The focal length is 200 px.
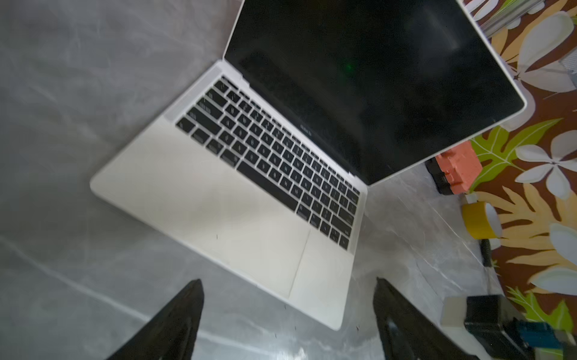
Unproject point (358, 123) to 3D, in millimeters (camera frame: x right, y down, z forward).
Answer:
(99, -72, 283)

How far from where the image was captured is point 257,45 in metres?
0.251

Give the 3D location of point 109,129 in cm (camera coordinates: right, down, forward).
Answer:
(-17.5, -4.5, 20.0)

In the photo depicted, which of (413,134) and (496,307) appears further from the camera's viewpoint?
(413,134)

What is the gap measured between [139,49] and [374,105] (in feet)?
0.954

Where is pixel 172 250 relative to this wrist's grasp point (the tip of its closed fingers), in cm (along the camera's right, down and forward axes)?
(-11.1, 1.5, 10.1)

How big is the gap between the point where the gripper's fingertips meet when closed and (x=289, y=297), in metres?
0.159

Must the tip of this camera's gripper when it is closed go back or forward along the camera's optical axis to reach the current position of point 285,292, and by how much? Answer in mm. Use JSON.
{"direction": "forward", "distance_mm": 138}

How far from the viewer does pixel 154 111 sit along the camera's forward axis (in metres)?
0.226

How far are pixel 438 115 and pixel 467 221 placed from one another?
450 millimetres

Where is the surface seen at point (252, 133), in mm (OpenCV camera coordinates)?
(-46, -57, 272)

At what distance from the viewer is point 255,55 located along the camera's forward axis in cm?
26.0

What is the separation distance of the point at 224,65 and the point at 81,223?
0.753 ft

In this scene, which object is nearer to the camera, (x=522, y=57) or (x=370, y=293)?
(x=370, y=293)

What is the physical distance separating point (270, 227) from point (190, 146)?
12.8 centimetres

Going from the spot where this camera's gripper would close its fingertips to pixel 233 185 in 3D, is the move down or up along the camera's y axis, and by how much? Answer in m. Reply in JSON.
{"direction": "up", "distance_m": 0.042}

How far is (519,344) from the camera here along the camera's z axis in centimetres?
15.1

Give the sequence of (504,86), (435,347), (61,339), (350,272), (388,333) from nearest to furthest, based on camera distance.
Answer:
(435,347)
(388,333)
(61,339)
(504,86)
(350,272)

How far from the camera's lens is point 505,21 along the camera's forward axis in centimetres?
56.3

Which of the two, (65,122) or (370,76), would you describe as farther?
(370,76)

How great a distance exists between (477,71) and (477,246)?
1.760 ft

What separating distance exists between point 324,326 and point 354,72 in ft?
0.964

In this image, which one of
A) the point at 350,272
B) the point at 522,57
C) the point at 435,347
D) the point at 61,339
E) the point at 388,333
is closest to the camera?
the point at 435,347

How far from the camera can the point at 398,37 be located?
0.666ft

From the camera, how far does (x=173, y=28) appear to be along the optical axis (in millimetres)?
268

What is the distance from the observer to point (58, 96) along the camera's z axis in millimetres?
187

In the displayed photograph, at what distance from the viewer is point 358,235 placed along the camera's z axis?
1.082ft
